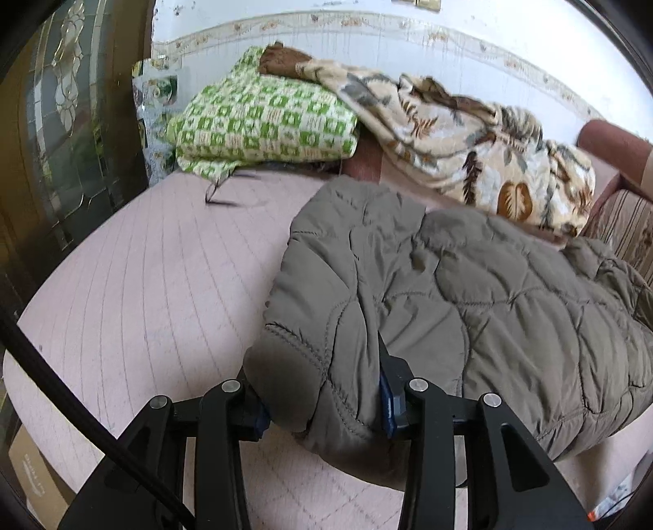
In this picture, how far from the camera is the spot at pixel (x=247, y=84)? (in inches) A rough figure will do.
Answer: That's 20 in.
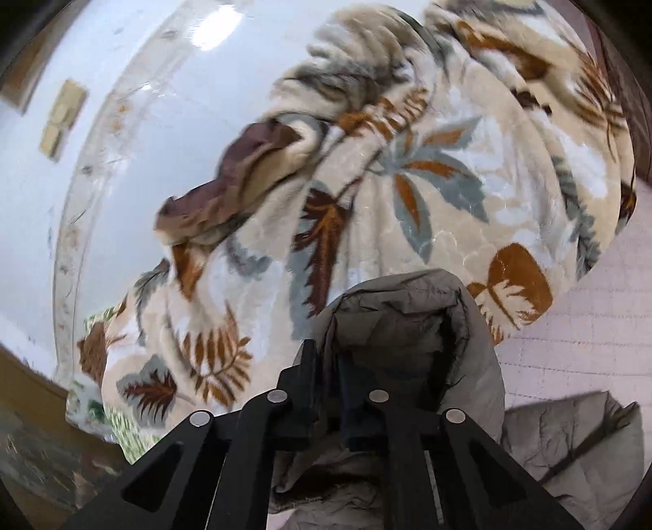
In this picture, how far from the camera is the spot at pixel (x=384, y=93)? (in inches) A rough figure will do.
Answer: That's 9 in.
